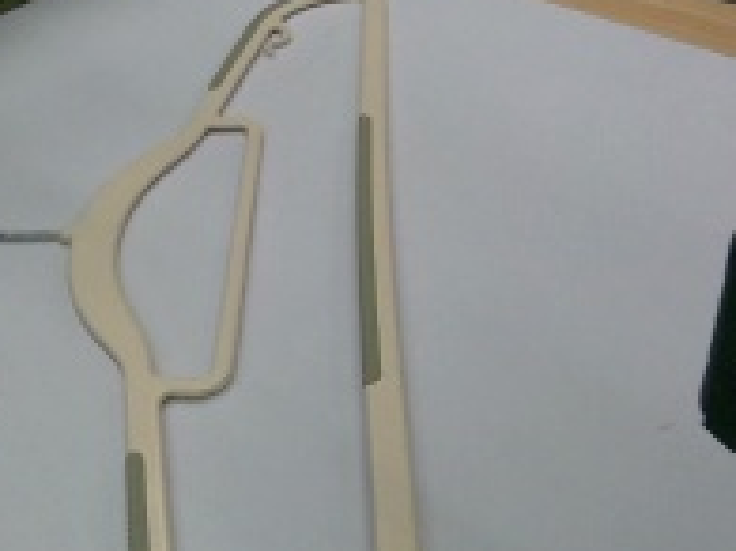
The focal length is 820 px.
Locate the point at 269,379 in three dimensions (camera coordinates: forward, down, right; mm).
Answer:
(271, 34, -33)

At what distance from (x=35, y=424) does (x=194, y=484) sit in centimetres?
5.8

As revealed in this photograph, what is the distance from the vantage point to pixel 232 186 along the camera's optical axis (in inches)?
13.41

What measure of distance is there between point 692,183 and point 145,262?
219mm

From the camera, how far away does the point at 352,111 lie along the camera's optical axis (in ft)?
1.246

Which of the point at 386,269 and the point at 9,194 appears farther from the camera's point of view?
the point at 9,194

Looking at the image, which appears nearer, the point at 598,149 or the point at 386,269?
the point at 386,269

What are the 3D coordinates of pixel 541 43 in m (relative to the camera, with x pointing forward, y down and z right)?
(0.421, -0.118, 0.087)

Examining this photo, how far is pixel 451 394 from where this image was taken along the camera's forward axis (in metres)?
0.269

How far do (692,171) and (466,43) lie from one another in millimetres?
133

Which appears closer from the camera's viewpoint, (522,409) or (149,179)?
(522,409)

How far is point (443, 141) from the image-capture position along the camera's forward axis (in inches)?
14.31

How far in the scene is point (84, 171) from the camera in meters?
0.347

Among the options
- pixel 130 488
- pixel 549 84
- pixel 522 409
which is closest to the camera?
pixel 130 488

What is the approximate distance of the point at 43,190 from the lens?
0.338 meters

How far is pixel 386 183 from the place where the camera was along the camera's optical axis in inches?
13.26

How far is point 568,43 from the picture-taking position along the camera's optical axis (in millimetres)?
421

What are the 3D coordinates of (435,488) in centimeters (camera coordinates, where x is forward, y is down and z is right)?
(24.6, 6.1, 1.9)

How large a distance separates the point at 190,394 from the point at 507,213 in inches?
5.68

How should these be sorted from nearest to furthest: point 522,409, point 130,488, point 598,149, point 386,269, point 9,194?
point 130,488 → point 522,409 → point 386,269 → point 9,194 → point 598,149

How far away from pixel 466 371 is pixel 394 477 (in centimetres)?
4.8

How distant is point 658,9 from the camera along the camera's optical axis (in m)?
0.488

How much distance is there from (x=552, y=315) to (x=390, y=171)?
96mm
